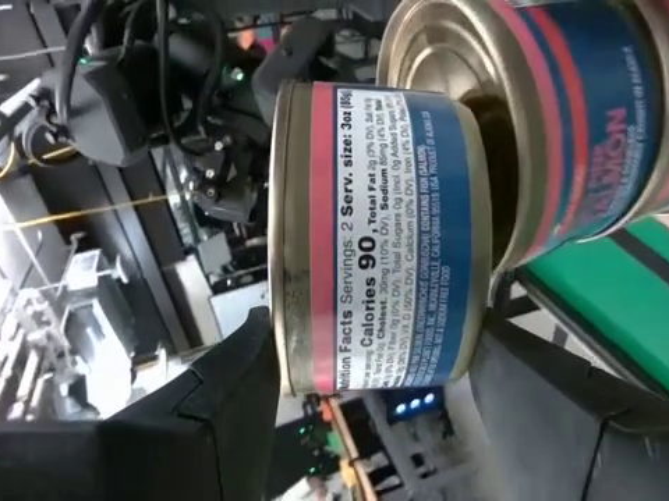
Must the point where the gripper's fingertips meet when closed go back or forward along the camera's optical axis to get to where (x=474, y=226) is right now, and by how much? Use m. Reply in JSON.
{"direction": "back", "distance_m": 0.019}

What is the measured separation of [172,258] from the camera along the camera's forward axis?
4.98 meters

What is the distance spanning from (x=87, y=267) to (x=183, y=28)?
5036mm

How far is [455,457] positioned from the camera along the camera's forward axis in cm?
362.6

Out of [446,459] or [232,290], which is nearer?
[446,459]

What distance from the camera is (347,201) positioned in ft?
0.28

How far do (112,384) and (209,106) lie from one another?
500.3cm

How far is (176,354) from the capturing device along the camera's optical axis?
5165mm

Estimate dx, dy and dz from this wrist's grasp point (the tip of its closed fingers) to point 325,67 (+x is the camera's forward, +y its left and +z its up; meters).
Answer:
(0.146, 0.014, 0.124)

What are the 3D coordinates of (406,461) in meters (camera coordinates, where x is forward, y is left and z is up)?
(3.594, -0.576, -1.695)

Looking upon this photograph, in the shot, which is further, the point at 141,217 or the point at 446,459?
the point at 141,217

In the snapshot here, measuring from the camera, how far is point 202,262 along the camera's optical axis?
16.548ft

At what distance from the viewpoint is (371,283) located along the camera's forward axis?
3.47 inches

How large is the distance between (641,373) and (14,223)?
5.18m

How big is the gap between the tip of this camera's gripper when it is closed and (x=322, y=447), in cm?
427.2

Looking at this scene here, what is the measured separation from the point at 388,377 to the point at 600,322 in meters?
0.53

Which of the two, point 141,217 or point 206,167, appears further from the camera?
point 141,217

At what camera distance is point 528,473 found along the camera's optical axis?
7.5cm

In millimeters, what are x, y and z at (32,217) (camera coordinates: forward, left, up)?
(4417, 2993, 325)

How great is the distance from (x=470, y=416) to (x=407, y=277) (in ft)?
11.75

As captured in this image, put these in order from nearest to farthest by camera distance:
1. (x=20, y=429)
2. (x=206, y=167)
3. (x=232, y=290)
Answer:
(x=20, y=429), (x=206, y=167), (x=232, y=290)

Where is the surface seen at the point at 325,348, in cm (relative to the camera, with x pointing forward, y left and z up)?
(9.3, 0.2, -2.0)

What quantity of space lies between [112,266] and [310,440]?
2777 millimetres

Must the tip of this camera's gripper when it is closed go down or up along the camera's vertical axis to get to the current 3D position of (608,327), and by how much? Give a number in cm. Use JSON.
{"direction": "down", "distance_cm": 7.0}

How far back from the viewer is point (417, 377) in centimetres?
10.1

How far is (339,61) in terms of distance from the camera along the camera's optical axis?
0.26 m

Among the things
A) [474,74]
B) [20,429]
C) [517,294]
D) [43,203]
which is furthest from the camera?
[43,203]
